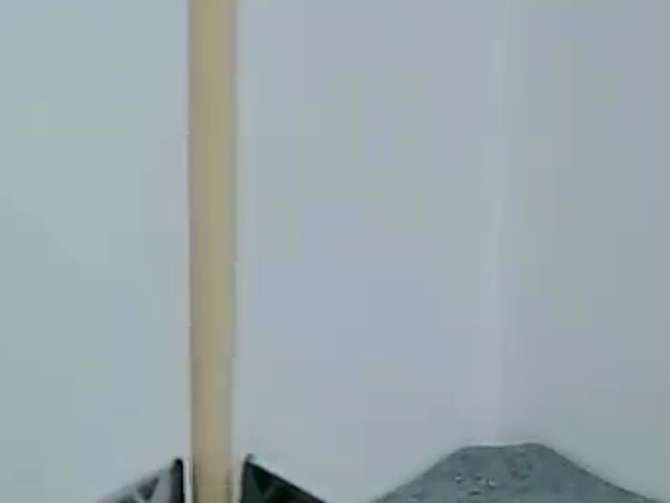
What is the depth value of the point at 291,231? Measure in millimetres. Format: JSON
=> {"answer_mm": 518}
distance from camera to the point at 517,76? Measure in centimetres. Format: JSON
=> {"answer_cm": 62.0}
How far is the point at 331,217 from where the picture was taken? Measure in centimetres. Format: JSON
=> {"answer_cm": 53.6}
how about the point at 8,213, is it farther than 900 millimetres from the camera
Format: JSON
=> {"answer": false}
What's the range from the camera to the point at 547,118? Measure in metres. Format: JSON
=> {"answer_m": 0.610}
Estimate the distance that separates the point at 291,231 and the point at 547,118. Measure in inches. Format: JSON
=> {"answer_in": 8.0}
